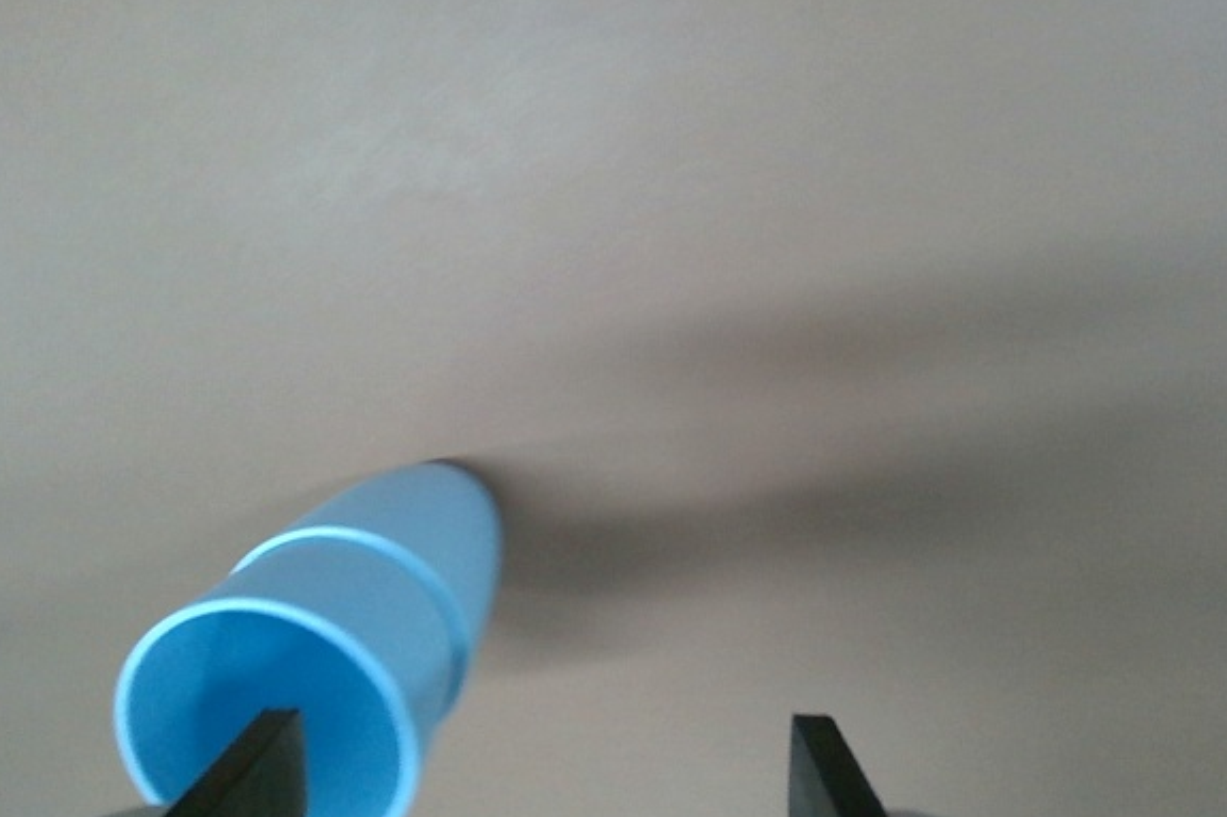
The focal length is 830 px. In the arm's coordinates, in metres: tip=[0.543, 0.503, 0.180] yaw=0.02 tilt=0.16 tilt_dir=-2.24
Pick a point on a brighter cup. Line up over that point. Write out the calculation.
Brighter cup: at (351, 621)
Where the gripper would land: (623, 476)
Offset right in the image ≈ -0.056 m
Offset up in the image ≈ 0.005 m (as if seen from straight overhead; perspective puts the point's pixel below the landing spot)
Image right, in the arm's axes = (cos(yaw), sin(yaw)) = (cos(0.02), sin(0.02)) = (1.000, 0.020)
Image up, in the arm's axes = (-sin(yaw), cos(yaw)) = (-0.020, 1.000)
Move = offset right × image right + offset up × image up = -0.056 × (1.000, 0.020) + 0.005 × (-0.020, 1.000) = (-0.056, 0.004) m
New position = tip + move = (0.543, 0.503) + (-0.056, 0.004) = (0.487, 0.507) m
Length of the move = √((-0.056)² + 0.004²) = 0.056 m
Lined up before moving (within 0.02 m)? 0.056 ≥ 0.02, so no
